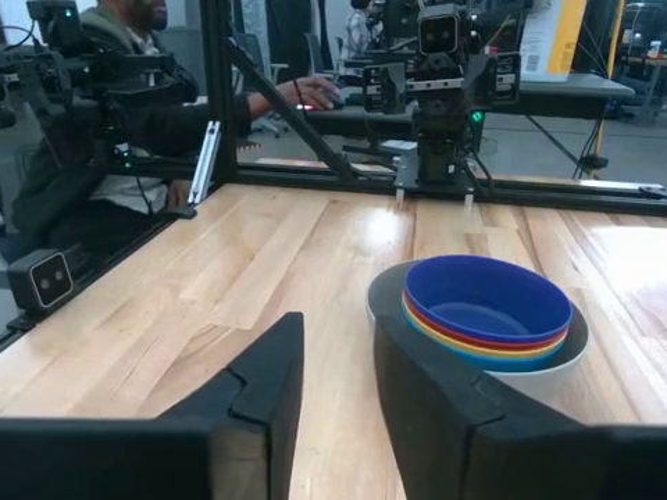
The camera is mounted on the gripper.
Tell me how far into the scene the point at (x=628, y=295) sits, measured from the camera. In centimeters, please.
Roughly 47.8 centimeters
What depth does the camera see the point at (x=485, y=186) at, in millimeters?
Roughly 750 millimeters
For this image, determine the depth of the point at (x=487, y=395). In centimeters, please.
Roughly 6.8 centimeters
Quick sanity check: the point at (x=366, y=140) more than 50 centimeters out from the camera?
Yes
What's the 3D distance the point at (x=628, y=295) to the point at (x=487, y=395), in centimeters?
Roughly 49.6 centimeters
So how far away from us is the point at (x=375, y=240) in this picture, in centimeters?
Roughly 58.0 centimeters
